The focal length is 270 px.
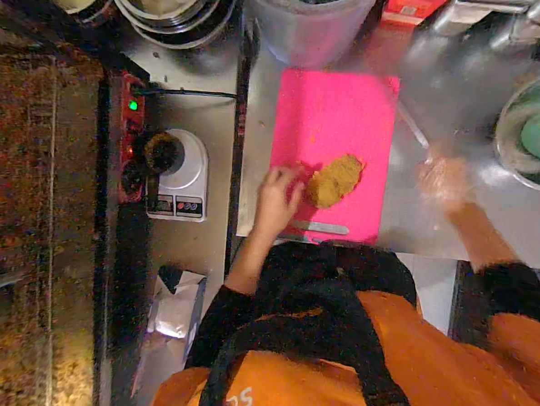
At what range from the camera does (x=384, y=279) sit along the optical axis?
0.542 metres

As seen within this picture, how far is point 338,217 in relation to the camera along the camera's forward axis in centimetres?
58.2

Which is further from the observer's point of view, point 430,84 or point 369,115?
point 430,84

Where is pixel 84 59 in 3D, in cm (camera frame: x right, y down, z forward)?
(-29.1, -22.4, 41.9)

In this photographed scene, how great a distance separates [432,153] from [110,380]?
0.857 metres

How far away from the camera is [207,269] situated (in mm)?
576

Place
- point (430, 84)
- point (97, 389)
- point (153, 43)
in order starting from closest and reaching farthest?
point (97, 389)
point (153, 43)
point (430, 84)

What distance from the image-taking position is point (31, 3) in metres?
0.354

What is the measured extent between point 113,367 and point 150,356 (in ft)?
0.205

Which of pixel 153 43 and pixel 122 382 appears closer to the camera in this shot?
pixel 122 382

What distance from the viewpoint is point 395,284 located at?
53.1 cm

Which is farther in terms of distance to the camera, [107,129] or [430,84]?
[430,84]

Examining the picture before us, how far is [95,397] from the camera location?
0.460 meters

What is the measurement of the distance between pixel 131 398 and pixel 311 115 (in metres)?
0.656

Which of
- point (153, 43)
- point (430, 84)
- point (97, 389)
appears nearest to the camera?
point (97, 389)

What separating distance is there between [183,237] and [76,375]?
0.977 ft

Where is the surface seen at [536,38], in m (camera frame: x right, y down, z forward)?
(0.454, -0.279, 0.455)

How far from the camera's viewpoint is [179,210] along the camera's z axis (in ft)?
1.831

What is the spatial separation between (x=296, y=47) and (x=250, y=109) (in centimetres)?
15.4

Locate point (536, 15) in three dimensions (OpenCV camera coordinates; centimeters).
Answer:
(42.8, -30.1, 42.9)

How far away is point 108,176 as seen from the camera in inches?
18.44

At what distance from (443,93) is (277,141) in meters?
0.419

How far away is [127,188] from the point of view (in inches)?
19.43
